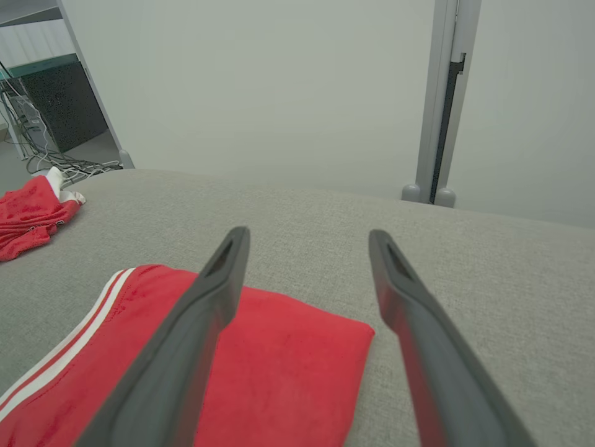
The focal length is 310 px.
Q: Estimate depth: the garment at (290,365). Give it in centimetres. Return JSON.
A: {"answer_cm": 18.6}
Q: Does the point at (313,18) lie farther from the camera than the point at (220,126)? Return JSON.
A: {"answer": false}
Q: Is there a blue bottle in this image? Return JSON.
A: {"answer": false}
